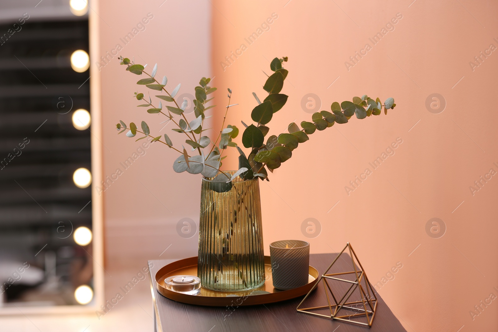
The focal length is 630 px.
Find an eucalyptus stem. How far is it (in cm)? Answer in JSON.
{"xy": [178, 107], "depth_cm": 118.5}
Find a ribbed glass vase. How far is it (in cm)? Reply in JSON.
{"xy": [231, 235], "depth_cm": 114.9}
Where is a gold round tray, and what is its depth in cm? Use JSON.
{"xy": [228, 296], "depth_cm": 112.7}
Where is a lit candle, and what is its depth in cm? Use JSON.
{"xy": [290, 263], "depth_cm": 117.4}
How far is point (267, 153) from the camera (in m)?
1.142
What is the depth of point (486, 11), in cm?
156.2
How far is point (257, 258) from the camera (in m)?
1.175
